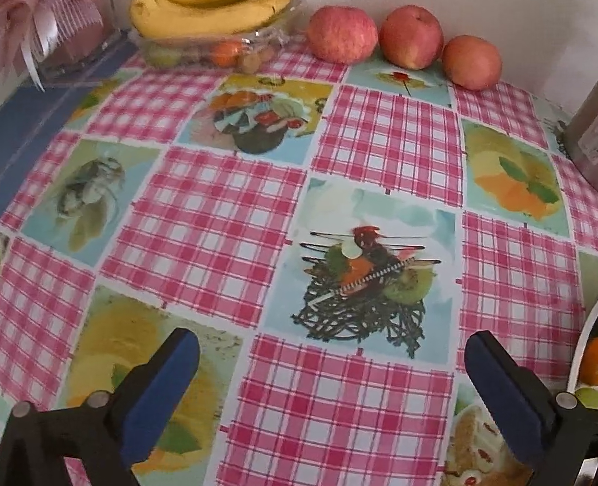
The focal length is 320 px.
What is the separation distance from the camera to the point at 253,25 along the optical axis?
0.265 meters

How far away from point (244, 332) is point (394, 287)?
3.83 inches

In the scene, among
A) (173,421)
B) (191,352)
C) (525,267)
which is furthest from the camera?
(525,267)

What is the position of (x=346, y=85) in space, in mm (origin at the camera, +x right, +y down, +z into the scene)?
(45, -160, 294)

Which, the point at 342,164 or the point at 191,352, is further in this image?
the point at 342,164

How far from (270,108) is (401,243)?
16.7 centimetres

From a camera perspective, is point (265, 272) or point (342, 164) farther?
point (342, 164)

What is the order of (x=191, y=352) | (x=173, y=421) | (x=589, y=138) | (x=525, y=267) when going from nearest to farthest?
(x=191, y=352), (x=173, y=421), (x=525, y=267), (x=589, y=138)

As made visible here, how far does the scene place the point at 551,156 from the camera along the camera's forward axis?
26.3 cm

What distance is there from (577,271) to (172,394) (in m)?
0.298

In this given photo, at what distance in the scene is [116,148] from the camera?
255mm

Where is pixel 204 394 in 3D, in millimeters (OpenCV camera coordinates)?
(-56, 87, 165)

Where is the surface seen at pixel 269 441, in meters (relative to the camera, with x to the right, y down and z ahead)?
(-0.019, 0.110, 0.153)

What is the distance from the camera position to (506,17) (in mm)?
258

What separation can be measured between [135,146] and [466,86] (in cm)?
35.4

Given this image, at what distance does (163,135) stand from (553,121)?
18.07 inches

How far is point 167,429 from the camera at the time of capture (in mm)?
153

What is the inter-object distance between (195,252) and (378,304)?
124 millimetres

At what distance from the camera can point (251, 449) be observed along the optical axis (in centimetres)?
15.0

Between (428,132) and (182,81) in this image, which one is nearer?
(428,132)

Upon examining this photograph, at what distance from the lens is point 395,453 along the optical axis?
0.147 meters

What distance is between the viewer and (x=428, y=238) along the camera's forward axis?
0.213m

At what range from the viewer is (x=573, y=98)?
30.0 cm
